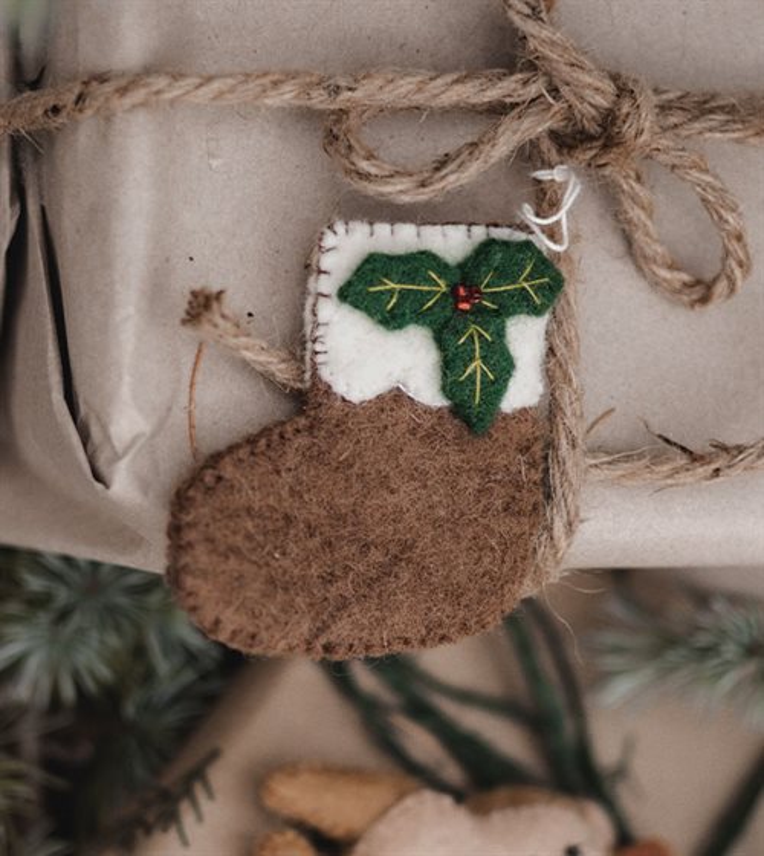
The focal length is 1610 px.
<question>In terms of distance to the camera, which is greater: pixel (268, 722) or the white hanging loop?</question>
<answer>pixel (268, 722)</answer>
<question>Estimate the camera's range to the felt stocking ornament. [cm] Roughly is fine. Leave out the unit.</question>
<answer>27</answer>
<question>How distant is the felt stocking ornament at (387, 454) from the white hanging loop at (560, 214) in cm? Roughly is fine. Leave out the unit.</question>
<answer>5</answer>
